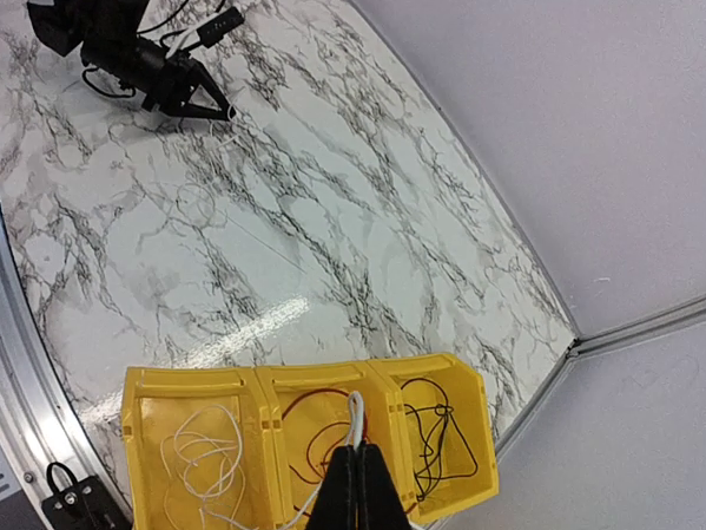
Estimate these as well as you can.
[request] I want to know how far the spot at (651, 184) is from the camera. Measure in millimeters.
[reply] I'd estimate 502 millimeters.
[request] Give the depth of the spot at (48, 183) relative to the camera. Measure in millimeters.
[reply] It's about 358 millimeters away.
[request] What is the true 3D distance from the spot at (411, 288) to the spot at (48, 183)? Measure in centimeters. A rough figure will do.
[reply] Around 46 centimeters.
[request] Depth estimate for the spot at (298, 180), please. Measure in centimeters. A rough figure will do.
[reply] Maybe 51 centimeters.
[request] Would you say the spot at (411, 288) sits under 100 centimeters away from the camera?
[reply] Yes.
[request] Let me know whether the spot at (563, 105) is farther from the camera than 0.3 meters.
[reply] Yes.
